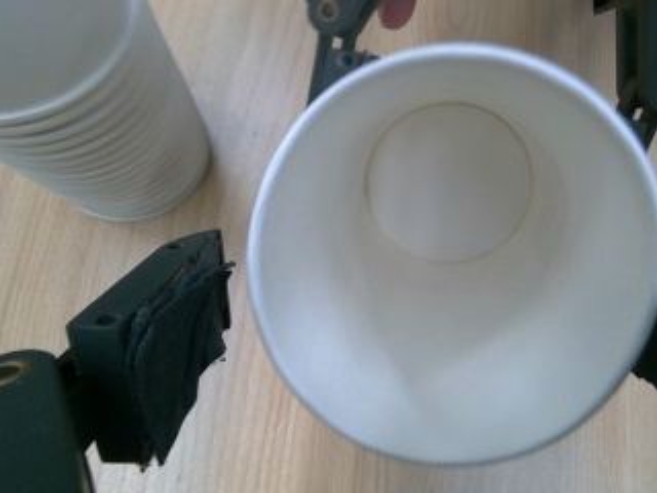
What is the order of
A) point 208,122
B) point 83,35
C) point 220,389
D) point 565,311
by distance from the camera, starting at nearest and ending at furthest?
point 565,311 < point 83,35 < point 220,389 < point 208,122

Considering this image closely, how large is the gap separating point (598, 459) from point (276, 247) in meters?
0.20

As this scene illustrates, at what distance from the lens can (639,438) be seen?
0.651 feet

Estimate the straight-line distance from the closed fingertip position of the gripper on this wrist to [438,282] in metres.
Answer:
0.02

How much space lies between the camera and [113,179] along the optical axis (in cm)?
17.2

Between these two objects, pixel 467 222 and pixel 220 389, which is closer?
pixel 467 222

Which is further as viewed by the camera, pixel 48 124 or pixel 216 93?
pixel 216 93

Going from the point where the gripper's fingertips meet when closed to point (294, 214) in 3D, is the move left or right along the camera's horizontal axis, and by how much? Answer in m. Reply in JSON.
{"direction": "left", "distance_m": 0.026}

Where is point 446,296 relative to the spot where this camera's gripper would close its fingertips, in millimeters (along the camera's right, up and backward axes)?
(11, -6, -5)

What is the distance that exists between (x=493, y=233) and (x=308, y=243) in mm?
70

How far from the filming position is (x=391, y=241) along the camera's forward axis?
0.464ft

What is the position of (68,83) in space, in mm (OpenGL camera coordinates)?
(-68, 43, -124)

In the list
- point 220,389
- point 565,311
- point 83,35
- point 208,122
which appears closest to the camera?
point 565,311

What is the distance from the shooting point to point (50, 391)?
62 mm

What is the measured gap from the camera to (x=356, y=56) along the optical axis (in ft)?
0.30

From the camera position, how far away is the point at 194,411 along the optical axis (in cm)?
19.7

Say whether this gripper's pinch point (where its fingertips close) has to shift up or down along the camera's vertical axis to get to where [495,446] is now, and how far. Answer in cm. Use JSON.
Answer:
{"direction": "down", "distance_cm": 2.8}

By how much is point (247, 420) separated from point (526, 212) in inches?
5.70

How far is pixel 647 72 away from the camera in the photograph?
80 millimetres

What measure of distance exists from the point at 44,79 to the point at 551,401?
139mm

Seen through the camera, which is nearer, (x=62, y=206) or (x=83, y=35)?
(x=83, y=35)

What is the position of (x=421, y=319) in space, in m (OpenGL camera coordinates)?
(0.022, -0.017, -0.105)

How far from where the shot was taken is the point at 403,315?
0.10 metres

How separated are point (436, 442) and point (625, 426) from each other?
18.0 cm

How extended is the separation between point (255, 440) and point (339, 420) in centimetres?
13.4

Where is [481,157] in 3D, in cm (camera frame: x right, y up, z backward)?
(4.5, 2.6, -12.6)

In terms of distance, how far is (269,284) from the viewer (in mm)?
76
